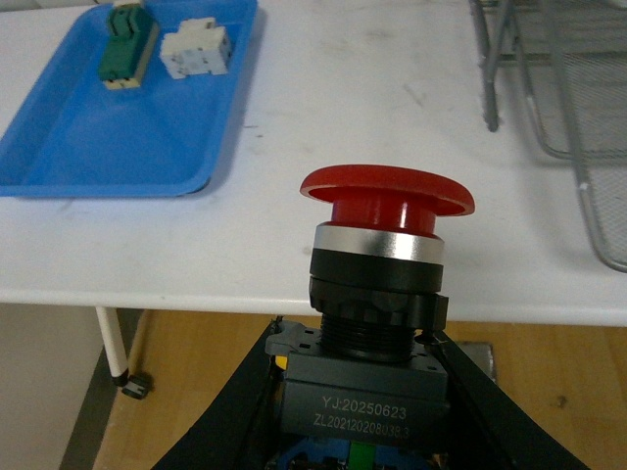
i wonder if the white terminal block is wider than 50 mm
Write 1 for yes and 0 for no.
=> 1
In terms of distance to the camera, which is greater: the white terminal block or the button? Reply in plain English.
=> My answer is the white terminal block.
